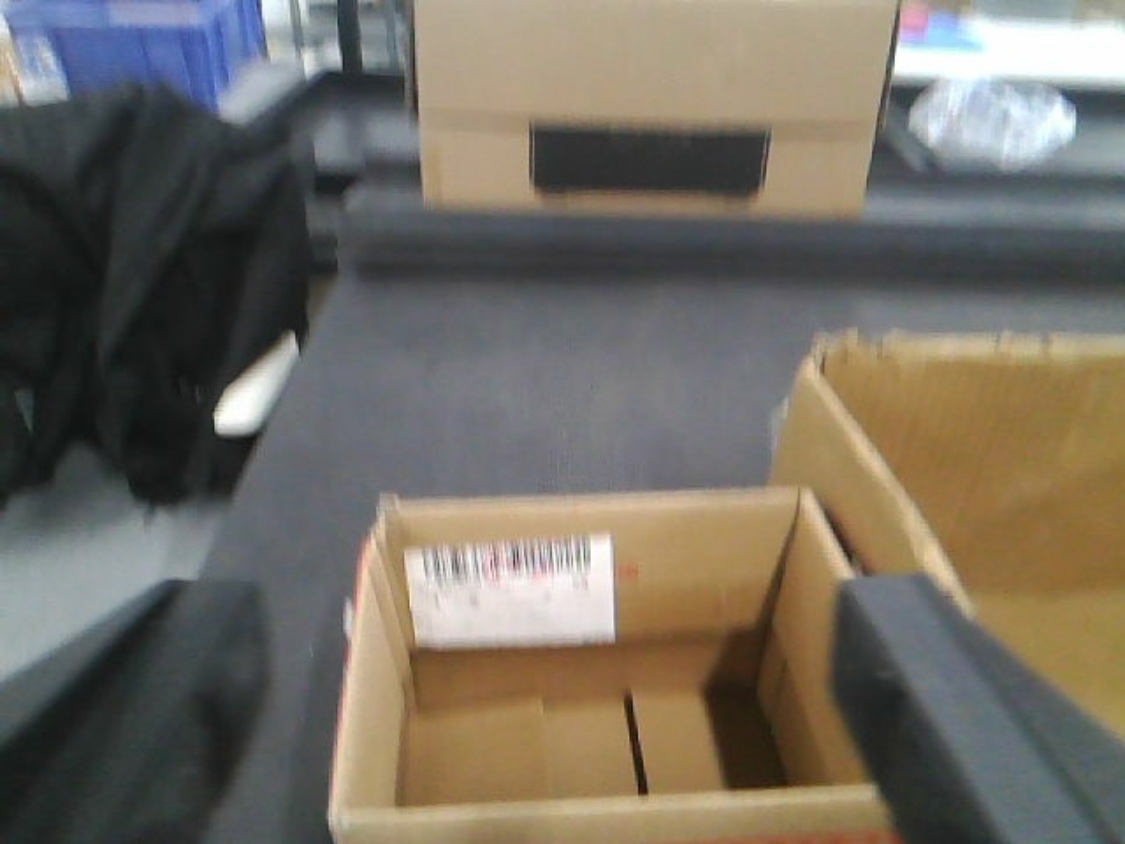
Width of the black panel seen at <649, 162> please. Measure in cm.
5.8 cm
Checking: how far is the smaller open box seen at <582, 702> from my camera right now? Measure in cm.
48.3 cm
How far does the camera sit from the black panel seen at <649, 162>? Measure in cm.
88.0 cm
